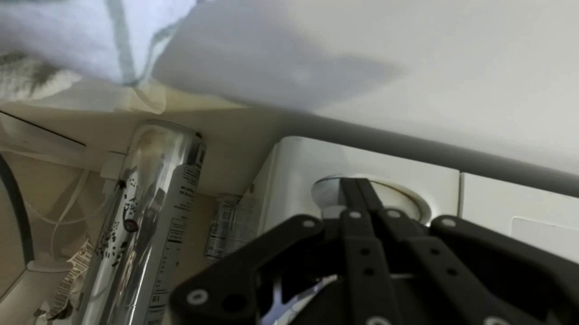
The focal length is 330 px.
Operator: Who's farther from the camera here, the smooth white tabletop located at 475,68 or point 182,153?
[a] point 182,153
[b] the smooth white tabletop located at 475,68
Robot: [a]
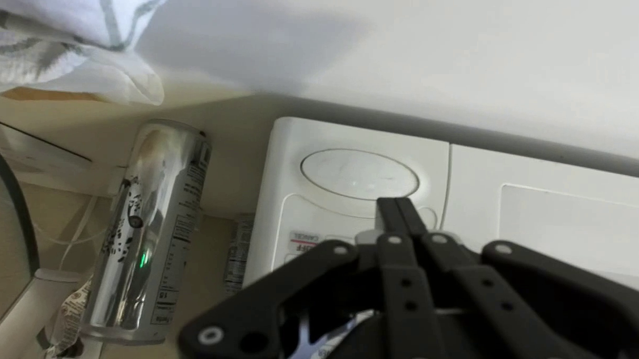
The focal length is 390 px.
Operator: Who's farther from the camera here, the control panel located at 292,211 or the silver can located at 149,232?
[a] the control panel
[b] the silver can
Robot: [b]
